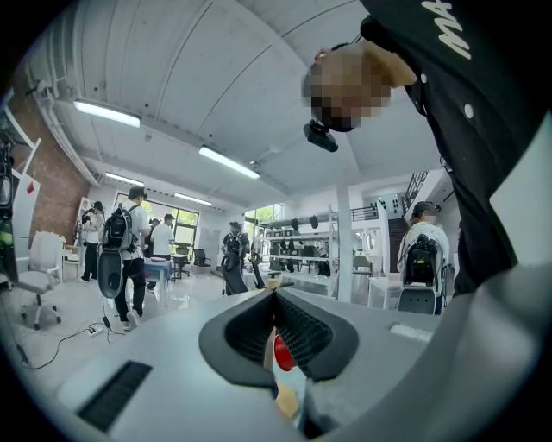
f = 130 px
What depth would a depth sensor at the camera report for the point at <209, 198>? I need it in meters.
About 4.46 m
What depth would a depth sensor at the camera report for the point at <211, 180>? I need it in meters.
About 3.43 m
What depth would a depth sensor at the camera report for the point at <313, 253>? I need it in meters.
About 2.77 m
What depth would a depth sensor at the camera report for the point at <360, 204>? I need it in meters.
About 7.40 m
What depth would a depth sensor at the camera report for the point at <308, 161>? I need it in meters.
About 2.56 m
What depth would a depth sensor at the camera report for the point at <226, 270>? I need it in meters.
About 1.10 m
